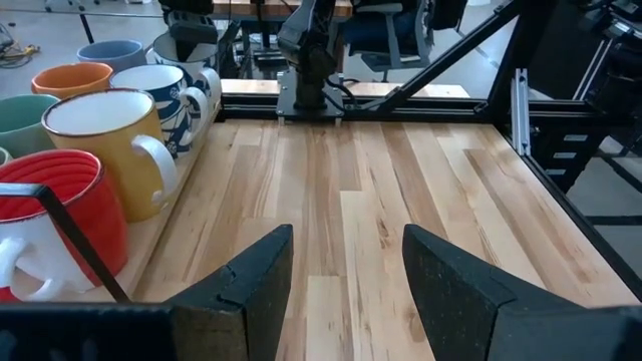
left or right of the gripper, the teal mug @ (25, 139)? That's left.
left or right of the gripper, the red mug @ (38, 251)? That's left.
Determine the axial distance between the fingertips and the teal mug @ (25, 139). Estimated 20.7 centimetres.
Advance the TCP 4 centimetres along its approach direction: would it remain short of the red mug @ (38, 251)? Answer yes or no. Yes.
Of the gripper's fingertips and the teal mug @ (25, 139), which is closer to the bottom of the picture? The gripper's fingertips are nearer the bottom of the picture than the teal mug @ (25, 139).
